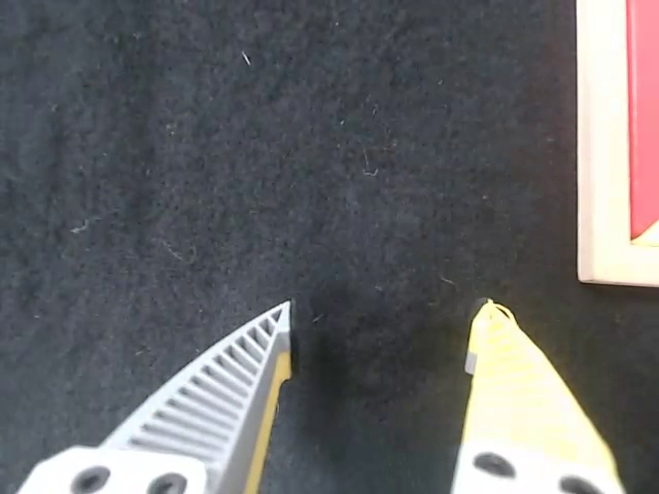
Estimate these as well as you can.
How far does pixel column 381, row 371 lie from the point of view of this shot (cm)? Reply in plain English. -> From where the picture was taken, pixel column 381, row 371 is about 13.4cm away.
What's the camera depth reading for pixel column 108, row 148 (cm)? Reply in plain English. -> In this image, the depth of pixel column 108, row 148 is roughly 14.5cm.
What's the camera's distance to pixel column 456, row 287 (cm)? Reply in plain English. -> The z-distance from the camera to pixel column 456, row 287 is 13.5cm.
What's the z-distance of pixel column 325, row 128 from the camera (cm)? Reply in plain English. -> Along the camera's viewing axis, pixel column 325, row 128 is 14.2cm out.
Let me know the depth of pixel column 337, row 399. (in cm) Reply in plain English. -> Along the camera's viewing axis, pixel column 337, row 399 is 13.4cm out.
